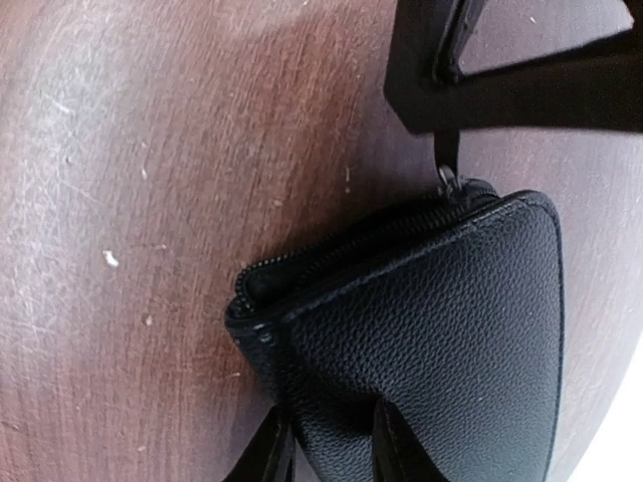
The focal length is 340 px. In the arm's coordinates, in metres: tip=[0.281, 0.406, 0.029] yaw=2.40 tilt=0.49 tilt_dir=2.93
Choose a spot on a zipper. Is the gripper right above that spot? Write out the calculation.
Zipper: at (429, 220)
Going straight down, the gripper lands at: (332, 421)
Gap right in the image ≈ 0.027 m
Gap up in the image ≈ 0.059 m
Image right, in the arm's axes = (cos(yaw), sin(yaw)) = (cos(2.40), sin(2.40)) = (-0.737, 0.675)
Image up, in the arm's axes = (-sin(yaw), cos(yaw)) = (-0.675, -0.737)
Move = gap right * image right + gap up * image up = 0.027 * (-0.737, 0.675) + 0.059 * (-0.675, -0.737) = (-0.060, -0.025) m
New position = tip + move = (0.281, 0.406) + (-0.060, -0.025) = (0.221, 0.381) m
Length of the move = sqrt((-0.060)^2 + (-0.025)^2) = 0.065 m
Lined up (within 0.02 m)? 0.065 >= 0.02, so no
